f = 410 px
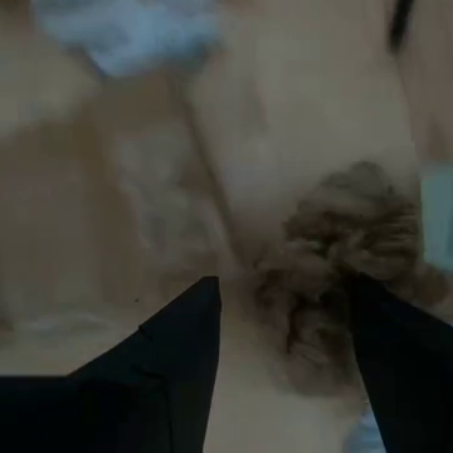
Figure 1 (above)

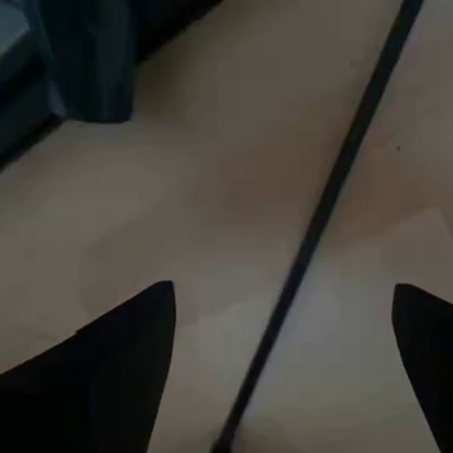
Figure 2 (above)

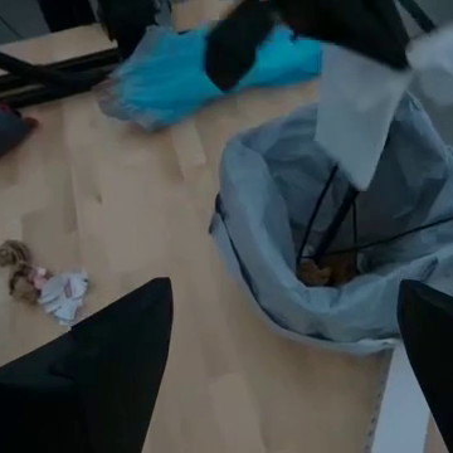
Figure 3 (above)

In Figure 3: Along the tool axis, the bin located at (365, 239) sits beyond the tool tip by 0.379 metres.
